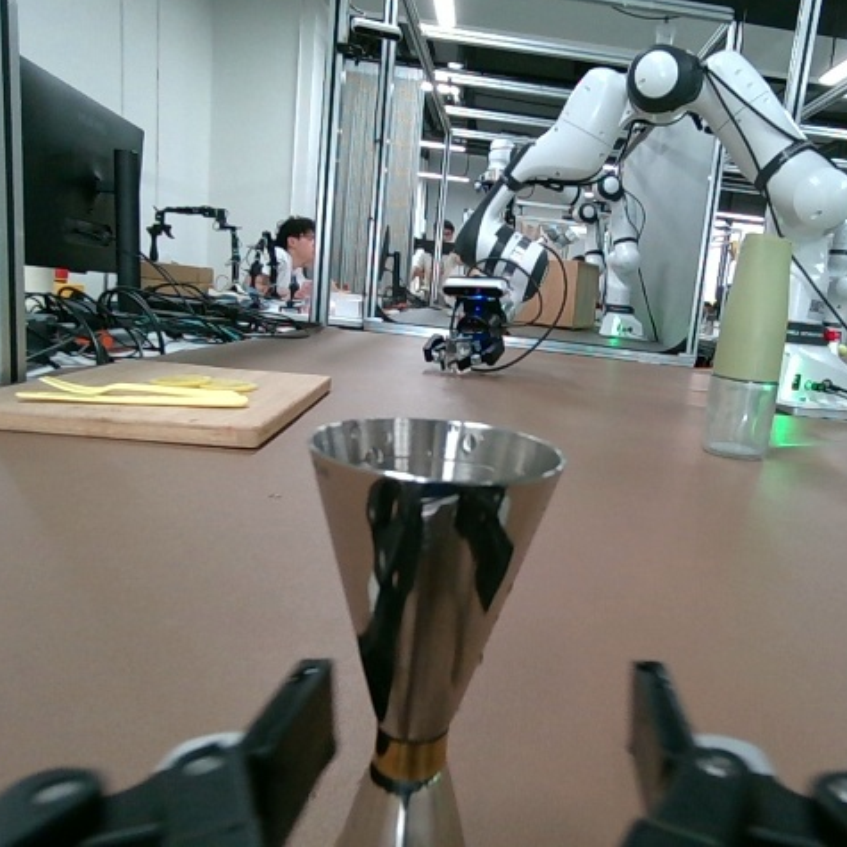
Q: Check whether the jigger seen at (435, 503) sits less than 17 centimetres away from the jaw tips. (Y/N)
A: Y
